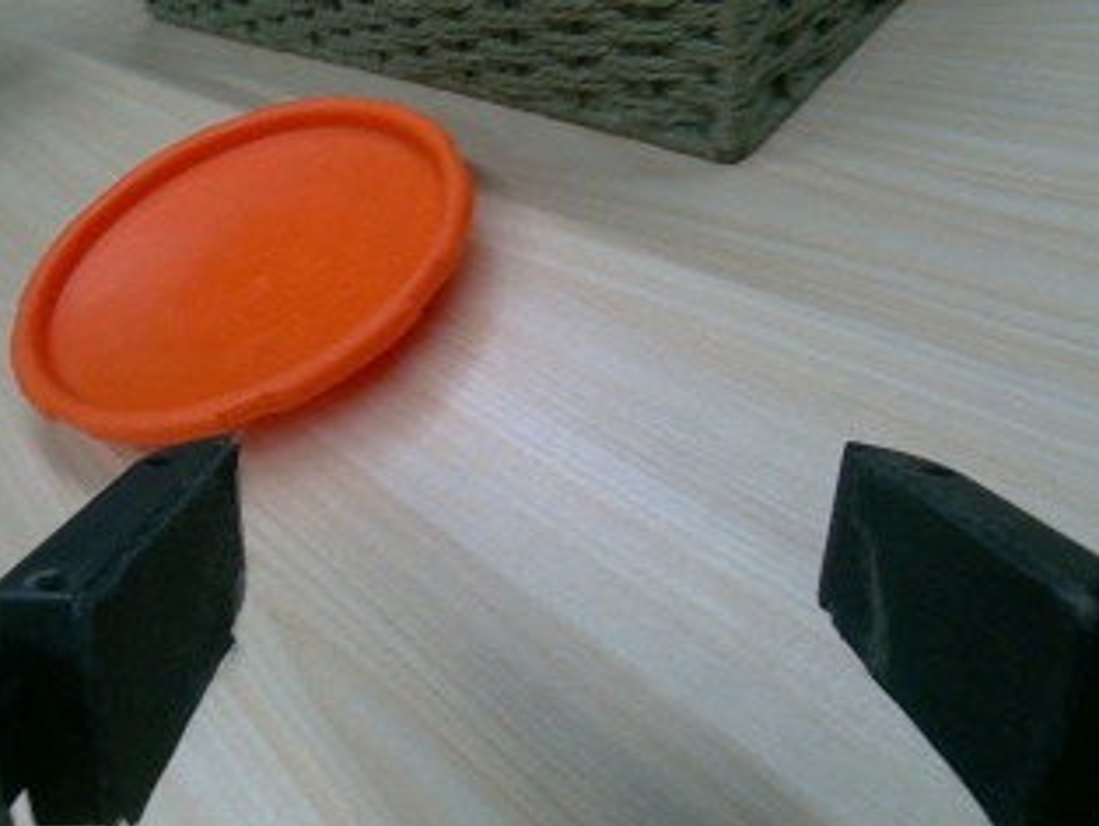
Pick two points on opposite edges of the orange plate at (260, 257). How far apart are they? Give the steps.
Real size ≈ 14.5 cm
Opposite edges: (19, 383), (460, 162)
Size in the image = √((460 - 19)² + (383 - 162)²) = 493 px
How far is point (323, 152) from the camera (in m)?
0.271
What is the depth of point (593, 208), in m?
0.235
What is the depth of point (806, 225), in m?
0.207
